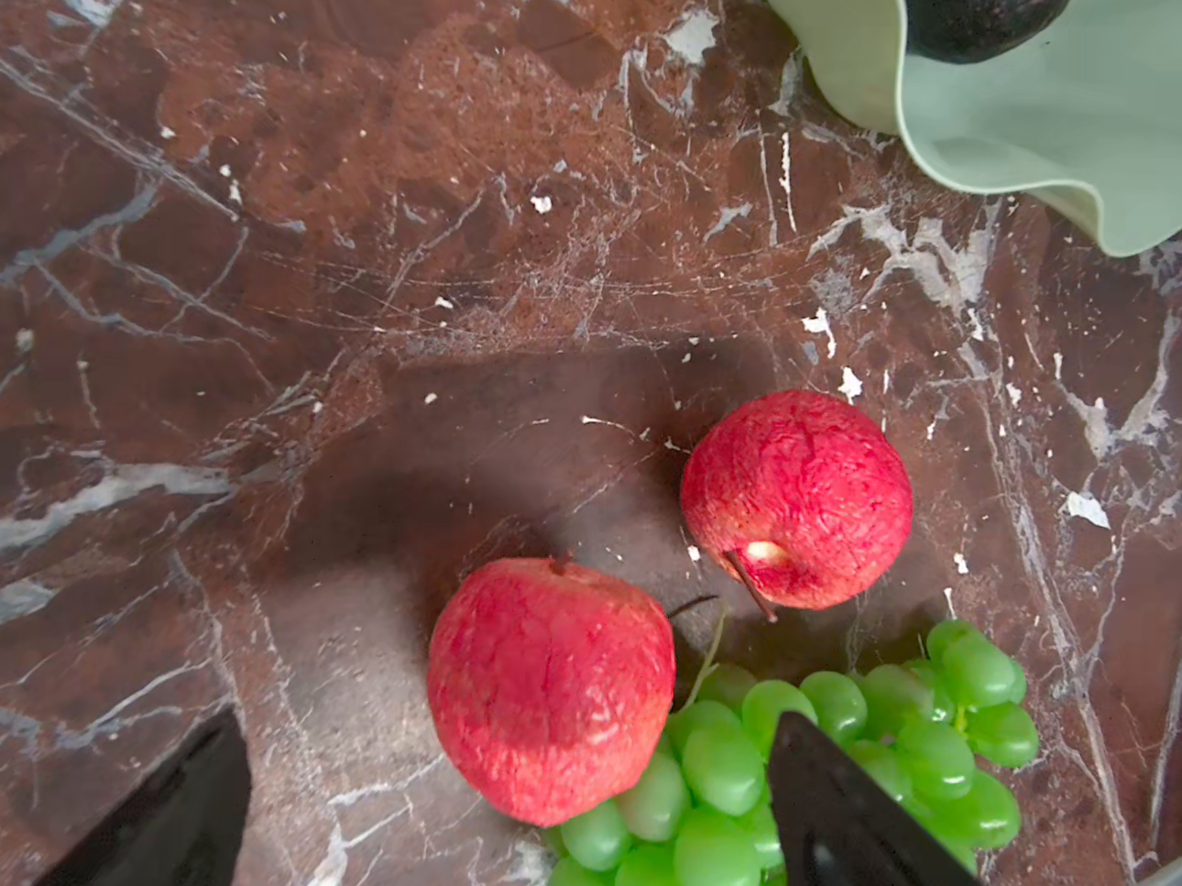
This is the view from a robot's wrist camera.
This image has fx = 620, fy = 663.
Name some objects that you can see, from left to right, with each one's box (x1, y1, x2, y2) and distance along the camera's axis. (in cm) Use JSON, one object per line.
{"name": "red apple", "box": [428, 558, 675, 826], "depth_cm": 12.7}
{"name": "red apple", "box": [681, 390, 914, 609], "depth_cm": 15.1}

